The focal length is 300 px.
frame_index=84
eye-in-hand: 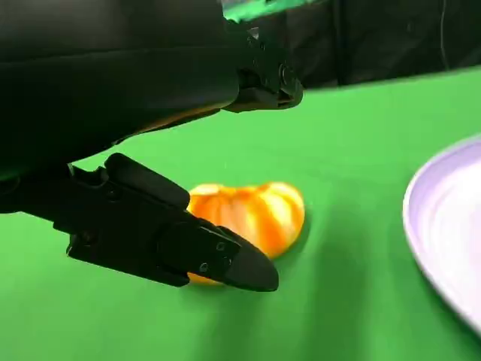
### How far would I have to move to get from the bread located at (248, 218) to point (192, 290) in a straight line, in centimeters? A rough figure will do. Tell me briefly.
Straight line: 7 cm.

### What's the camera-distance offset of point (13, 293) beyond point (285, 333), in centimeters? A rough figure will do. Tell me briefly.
Looks like 10 cm.

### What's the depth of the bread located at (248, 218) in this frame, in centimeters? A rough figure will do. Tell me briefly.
19 cm or so.

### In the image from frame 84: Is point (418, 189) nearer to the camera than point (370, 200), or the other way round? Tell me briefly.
Point (418, 189), it seems.

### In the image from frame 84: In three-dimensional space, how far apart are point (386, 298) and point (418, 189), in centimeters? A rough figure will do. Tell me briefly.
Straight line: 7 cm.

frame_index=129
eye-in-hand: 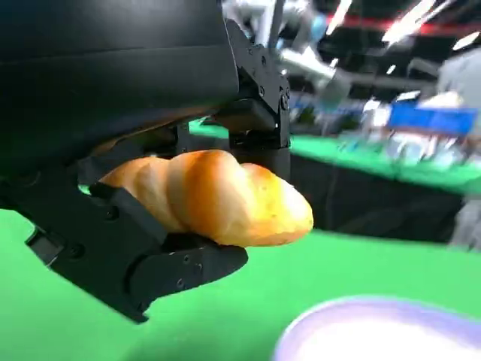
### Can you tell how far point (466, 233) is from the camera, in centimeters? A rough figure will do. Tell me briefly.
About 83 cm from the camera.

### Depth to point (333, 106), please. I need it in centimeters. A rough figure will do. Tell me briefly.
150 cm.

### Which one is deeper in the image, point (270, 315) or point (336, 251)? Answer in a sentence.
It's point (336, 251).

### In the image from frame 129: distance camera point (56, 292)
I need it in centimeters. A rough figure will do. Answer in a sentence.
I'd estimate 23 cm.

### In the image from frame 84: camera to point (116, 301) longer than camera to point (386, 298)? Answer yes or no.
yes

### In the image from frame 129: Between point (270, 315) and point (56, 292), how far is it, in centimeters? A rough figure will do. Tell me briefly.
Straight line: 17 cm.

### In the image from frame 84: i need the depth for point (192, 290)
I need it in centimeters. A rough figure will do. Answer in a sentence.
Point (192, 290) sits about 21 cm away.

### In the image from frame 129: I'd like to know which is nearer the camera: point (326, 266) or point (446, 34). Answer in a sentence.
The nearer one is point (326, 266).

